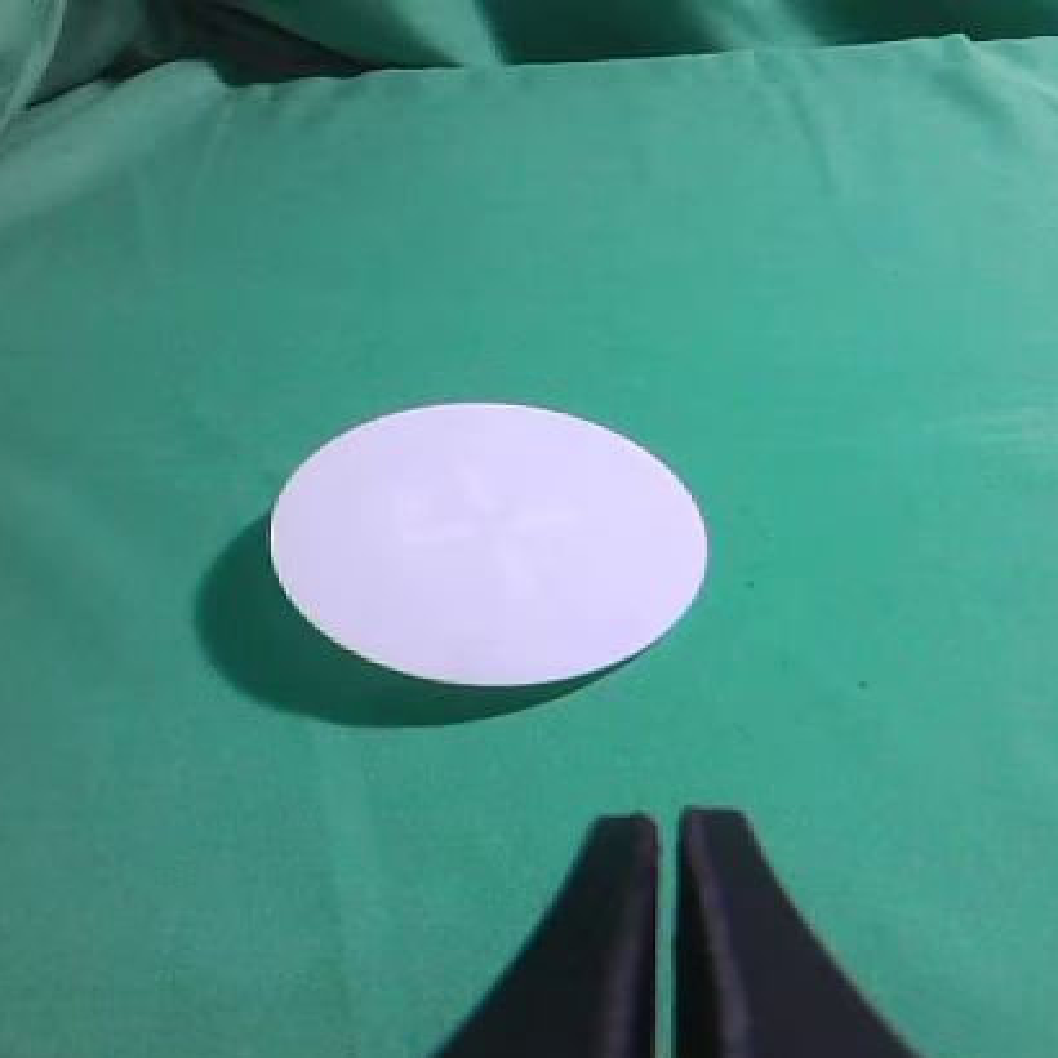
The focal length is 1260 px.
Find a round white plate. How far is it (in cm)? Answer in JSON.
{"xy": [489, 543], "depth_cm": 34.4}
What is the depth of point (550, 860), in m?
0.271
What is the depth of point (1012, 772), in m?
0.288
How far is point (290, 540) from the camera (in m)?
0.338
